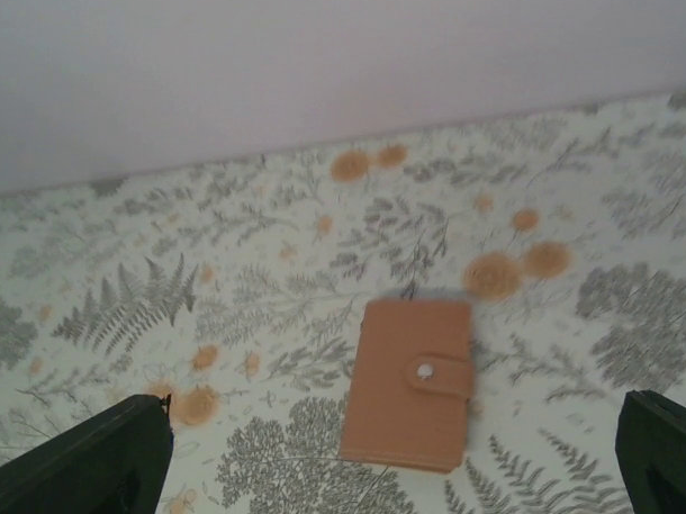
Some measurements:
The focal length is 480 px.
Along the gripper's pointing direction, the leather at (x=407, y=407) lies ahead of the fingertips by 6.1 inches.
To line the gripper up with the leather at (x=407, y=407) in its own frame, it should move 0.2 inches to the right and 5.7 inches down.
